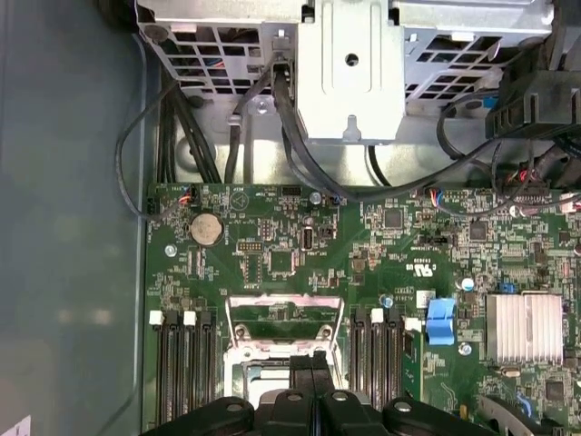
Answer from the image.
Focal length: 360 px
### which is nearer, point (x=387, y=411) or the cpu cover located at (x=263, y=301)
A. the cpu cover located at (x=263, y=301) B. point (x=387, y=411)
B

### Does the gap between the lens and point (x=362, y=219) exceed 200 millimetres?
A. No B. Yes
B

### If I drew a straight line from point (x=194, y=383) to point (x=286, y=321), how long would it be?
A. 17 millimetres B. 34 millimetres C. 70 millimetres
C

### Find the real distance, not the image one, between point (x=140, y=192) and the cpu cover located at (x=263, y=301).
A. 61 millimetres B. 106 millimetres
B

